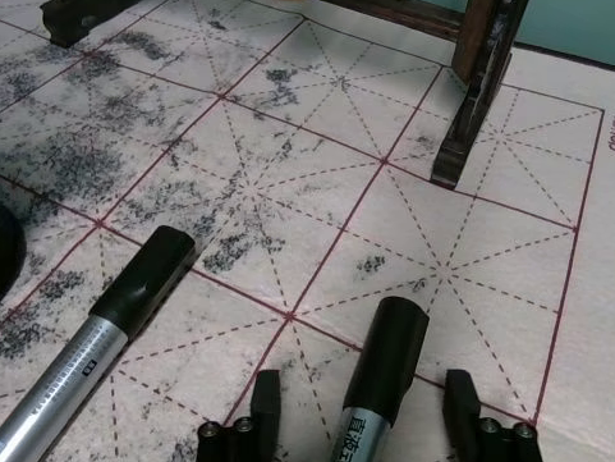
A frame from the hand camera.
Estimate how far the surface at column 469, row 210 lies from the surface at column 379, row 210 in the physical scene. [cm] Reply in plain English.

A string stretched from the surface at column 379, row 210 to the surface at column 469, row 210 would measure 4 cm.

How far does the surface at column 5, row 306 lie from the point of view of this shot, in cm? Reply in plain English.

In camera coordinates, the surface at column 5, row 306 has a depth of 21 cm.

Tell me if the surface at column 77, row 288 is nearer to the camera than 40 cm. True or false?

true

